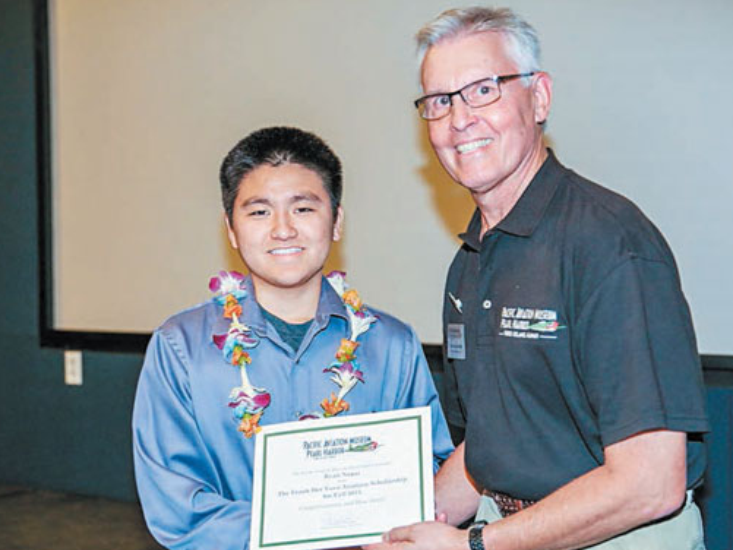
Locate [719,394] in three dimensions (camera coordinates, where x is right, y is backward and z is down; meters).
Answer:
(1.17, -3.35, 0.40)

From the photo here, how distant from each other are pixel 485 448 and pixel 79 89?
3887 millimetres

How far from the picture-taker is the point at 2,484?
17.8ft

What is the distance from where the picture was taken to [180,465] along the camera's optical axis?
2.12 meters

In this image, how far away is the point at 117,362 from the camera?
4934mm

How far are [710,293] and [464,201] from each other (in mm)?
1007

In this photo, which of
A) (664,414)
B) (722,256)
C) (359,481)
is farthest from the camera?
(722,256)

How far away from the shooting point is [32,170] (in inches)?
208

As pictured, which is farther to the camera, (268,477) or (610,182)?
(610,182)

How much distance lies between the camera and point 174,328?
2.20 metres

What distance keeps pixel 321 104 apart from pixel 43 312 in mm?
1935

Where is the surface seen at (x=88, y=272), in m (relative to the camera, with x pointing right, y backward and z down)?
(-1.42, -5.23, -0.01)

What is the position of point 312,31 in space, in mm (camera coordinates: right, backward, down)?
(-234, -4397, -1054)

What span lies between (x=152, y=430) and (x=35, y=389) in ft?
11.2

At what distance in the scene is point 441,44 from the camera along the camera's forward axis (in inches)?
75.9

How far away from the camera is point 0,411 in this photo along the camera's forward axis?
5.42 m

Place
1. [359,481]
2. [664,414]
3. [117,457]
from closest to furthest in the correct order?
[664,414], [359,481], [117,457]

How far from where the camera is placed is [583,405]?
178 centimetres

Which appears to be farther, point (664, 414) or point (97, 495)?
point (97, 495)

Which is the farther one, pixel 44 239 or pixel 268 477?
pixel 44 239

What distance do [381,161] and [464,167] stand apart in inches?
90.4

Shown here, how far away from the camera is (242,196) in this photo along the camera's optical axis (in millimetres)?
2181

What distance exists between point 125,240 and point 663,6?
284cm
